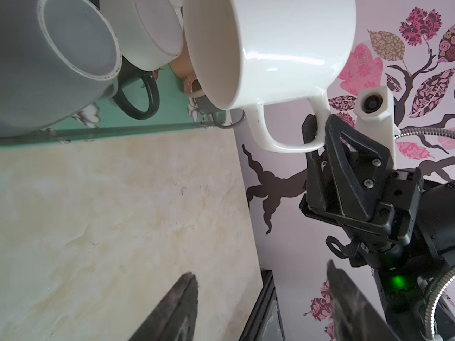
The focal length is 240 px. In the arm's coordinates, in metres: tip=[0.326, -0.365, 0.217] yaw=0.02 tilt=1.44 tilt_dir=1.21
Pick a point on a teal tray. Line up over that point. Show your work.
Teal tray: pixel (103, 122)
Going straight down, the gripper lands at: (259, 287)
Offset right in the image ≈ 0.017 m (measured parallel to the ground, though from here the point appears left of the landing spot)
Offset up in the image ≈ 0.173 m
Image right, in the arm's axes = (cos(yaw), sin(yaw)) = (cos(0.02), sin(0.02)) = (1.000, 0.020)
Image up, in the arm's axes = (-sin(yaw), cos(yaw)) = (-0.020, 1.000)
Move = offset right × image right + offset up × image up = 0.017 × (1.000, 0.020) + 0.173 × (-0.020, 1.000) = (0.014, 0.173) m
Goal = tip + move = (0.326, -0.365) + (0.014, 0.173) = (0.340, -0.192) m
Distance to move = √(0.014² + 0.173²) = 0.174 m
Lined up before the move (within 0.02 m)? 0.174 ≥ 0.02, so no
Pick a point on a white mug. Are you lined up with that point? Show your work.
White mug: pixel (270, 5)
Going straight down, the gripper lands at: (259, 287)
Offset right in the image ≈ -0.051 m (measured parallel to the ground, though from here the point appears right of the landing spot)
Offset up in the image ≈ 0.114 m
Image right, in the arm's axes = (cos(yaw), sin(yaw)) = (cos(0.02), sin(0.02)) = (1.000, 0.020)
Image up, in the arm's axes = (-sin(yaw), cos(yaw)) = (-0.020, 1.000)
Move = offset right × image right + offset up × image up = -0.051 × (1.000, 0.020) + 0.114 × (-0.020, 1.000) = (-0.053, 0.113) m
Goal = tip + move = (0.326, -0.365) + (-0.053, 0.113) = (0.273, -0.252) m
Distance to move = √((-0.053)² + 0.113²) = 0.125 m
Lined up (within 0.02 m)? 0.125 ≥ 0.02, so no
